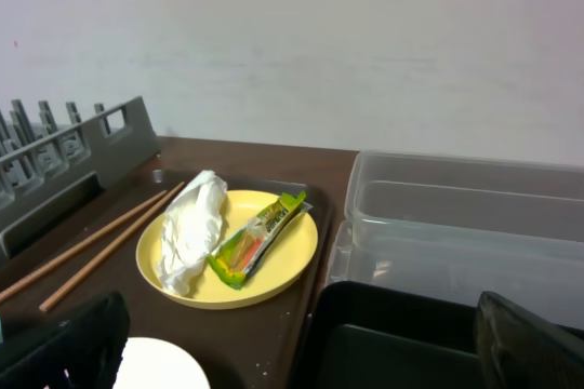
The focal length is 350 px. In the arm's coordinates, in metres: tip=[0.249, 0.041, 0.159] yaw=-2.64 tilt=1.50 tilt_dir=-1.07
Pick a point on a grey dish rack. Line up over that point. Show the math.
Grey dish rack: pixel (31, 166)
Where the gripper would land: below the image
Error right in the image ≈ -0.304 m
Error up in the image ≈ 0.292 m
Image right, in the arm's axes = (cos(yaw), sin(yaw)) = (cos(-2.64), sin(-2.64)) = (-0.877, -0.481)
Image up, in the arm's axes = (-sin(yaw), cos(yaw)) = (0.481, -0.877)
Move = error right × image right + error up × image up = -0.304 × (-0.877, -0.481) + 0.292 × (0.481, -0.877) = (0.407, -0.110) m
Goal = tip + move = (0.249, 0.041) + (0.407, -0.110) = (0.656, -0.069) m
Distance to move = √(0.407² + (-0.110)²) = 0.422 m
Lined up to begin with (within 0.02 m)? 0.422 ≥ 0.02, so no
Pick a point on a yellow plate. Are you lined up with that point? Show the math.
Yellow plate: pixel (289, 255)
Where the gripper would land: below the image
Error right in the image ≈ -0.016 m
Error up in the image ≈ 0.225 m
Image right, in the arm's axes = (cos(yaw), sin(yaw)) = (cos(-2.64), sin(-2.64)) = (-0.877, -0.481)
Image up, in the arm's axes = (-sin(yaw), cos(yaw)) = (0.481, -0.877)
Move = error right × image right + error up × image up = -0.016 × (-0.877, -0.481) + 0.225 × (0.481, -0.877) = (0.122, -0.190) m
Goal = tip + move = (0.249, 0.041) + (0.122, -0.190) = (0.371, -0.149) m
Distance to move = √(0.122² + (-0.190)²) = 0.226 m
Lined up (within 0.02 m)? 0.226 ≥ 0.02, so no
